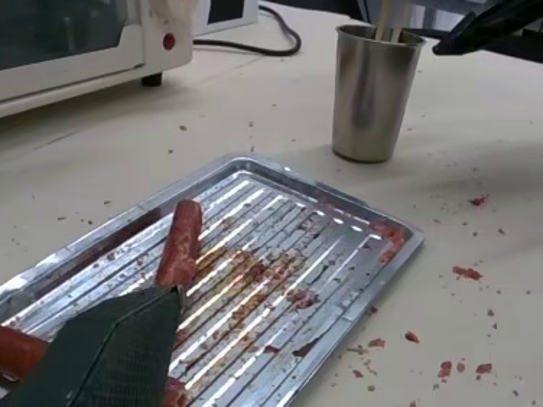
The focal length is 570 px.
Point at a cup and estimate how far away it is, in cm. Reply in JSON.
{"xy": [374, 69], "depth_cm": 37.3}
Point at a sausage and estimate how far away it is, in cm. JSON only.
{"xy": [182, 246], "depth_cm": 28.1}
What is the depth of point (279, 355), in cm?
24.4
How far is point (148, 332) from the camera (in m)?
0.087
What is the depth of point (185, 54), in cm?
47.0
